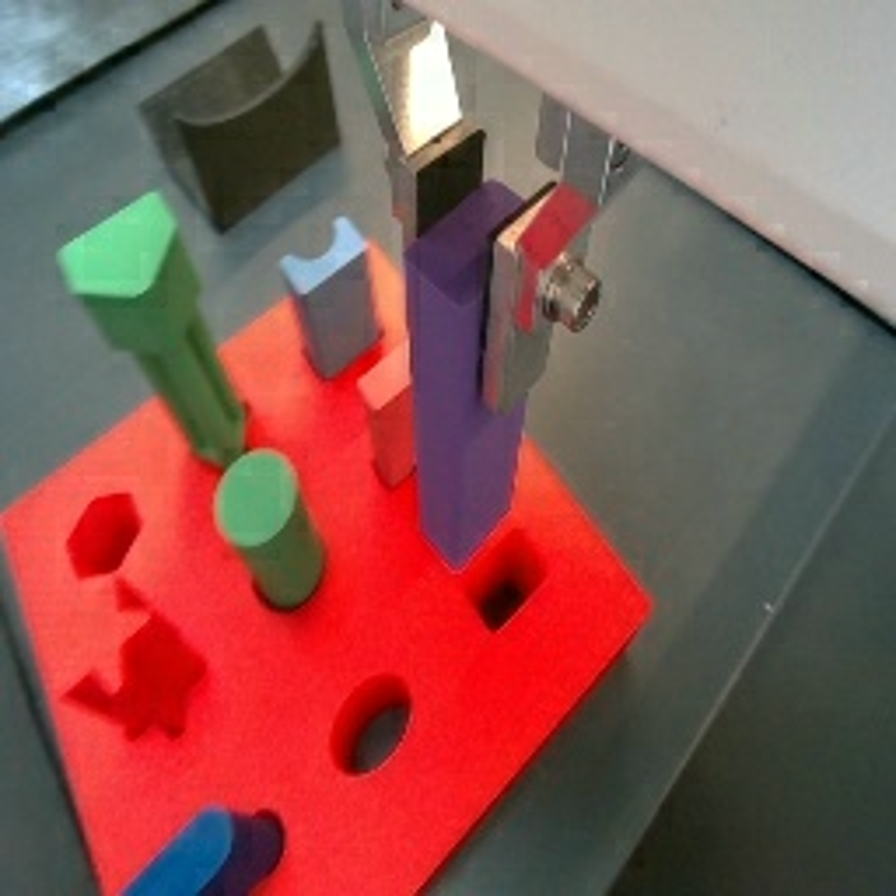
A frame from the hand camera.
Would it be wrong to say the part of the red board at (278, 708) is in the left half of the picture? no
Which direction, left or right, would you tug the green peg at (260, 509) to get it farther from the middle of the image? left
